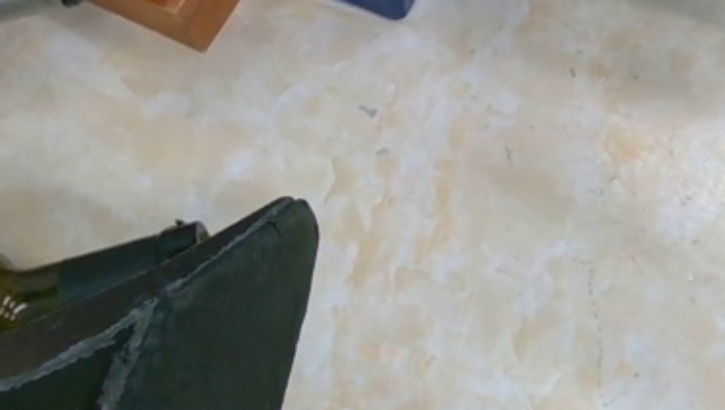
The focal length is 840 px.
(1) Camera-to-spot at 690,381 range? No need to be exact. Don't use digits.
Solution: Four hundred nine millimetres.
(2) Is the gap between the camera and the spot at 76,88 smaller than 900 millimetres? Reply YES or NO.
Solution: YES.
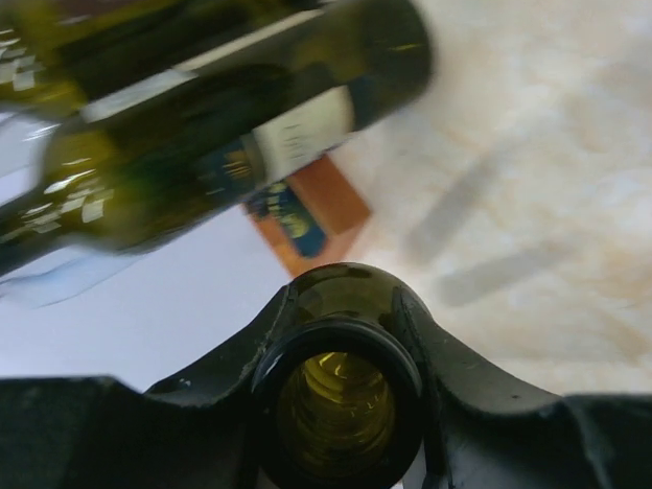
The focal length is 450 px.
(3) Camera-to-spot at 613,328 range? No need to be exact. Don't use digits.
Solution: Two hundred fifty-three millimetres.
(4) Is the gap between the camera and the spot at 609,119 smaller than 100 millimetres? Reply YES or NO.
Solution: NO.
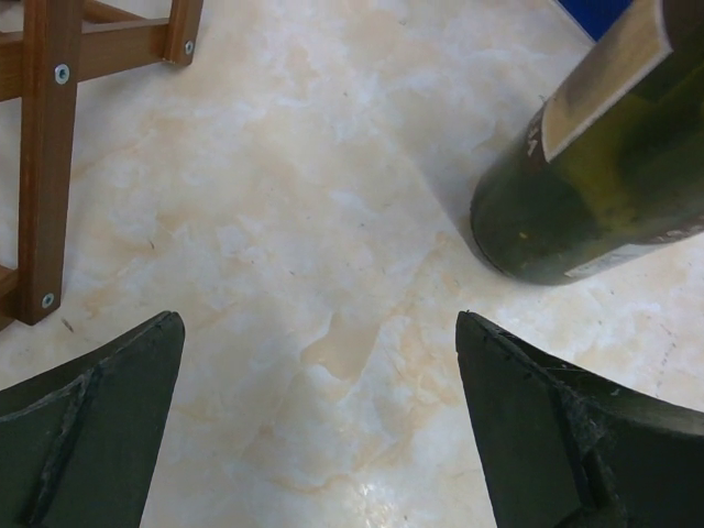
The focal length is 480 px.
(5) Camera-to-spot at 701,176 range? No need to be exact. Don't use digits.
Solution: One hundred thirty-seven millimetres.
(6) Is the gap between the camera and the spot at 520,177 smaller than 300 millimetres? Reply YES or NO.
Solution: YES.
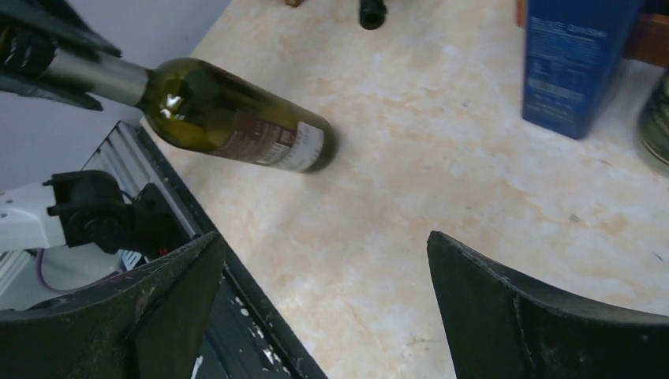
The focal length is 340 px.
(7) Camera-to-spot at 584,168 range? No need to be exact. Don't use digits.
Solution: Two hundred ninety-eight millimetres.
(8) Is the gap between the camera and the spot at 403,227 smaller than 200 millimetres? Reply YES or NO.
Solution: NO.
